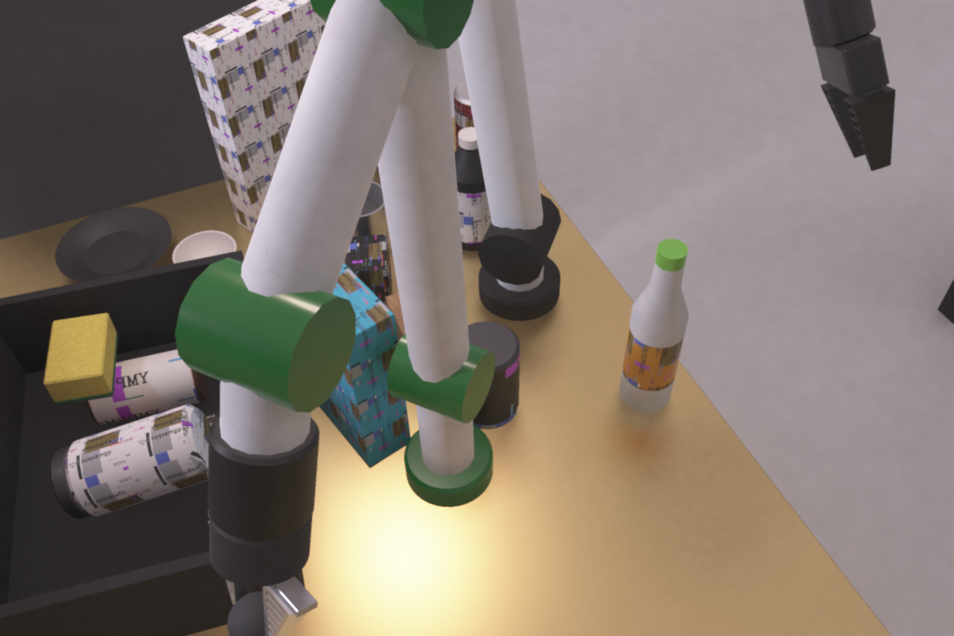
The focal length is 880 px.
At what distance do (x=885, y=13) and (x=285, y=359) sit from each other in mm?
3367

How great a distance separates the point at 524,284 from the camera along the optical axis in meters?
1.10

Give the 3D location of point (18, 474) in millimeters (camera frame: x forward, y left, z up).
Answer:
(979, 509, -174)

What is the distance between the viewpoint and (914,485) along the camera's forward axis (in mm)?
1893

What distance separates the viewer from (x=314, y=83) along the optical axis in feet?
1.69

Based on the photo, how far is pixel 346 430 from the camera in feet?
3.21

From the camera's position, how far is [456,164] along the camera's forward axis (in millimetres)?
1126

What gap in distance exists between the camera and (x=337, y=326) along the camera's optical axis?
20.85 inches

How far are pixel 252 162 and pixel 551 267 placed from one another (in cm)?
41.6

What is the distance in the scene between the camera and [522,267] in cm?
105.7

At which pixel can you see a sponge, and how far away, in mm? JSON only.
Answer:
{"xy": [81, 359], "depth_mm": 952}

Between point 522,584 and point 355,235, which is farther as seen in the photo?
point 355,235

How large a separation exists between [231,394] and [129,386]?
1.687 feet

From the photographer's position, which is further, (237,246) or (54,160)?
(54,160)

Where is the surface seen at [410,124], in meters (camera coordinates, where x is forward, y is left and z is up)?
(0.588, 0.045, 0.129)

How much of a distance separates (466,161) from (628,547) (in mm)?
512

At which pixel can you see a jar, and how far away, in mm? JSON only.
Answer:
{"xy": [132, 462], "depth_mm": 824}

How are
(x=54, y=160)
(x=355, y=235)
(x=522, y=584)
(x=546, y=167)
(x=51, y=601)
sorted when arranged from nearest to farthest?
(x=51, y=601) < (x=522, y=584) < (x=355, y=235) < (x=54, y=160) < (x=546, y=167)

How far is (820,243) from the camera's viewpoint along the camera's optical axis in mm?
2406
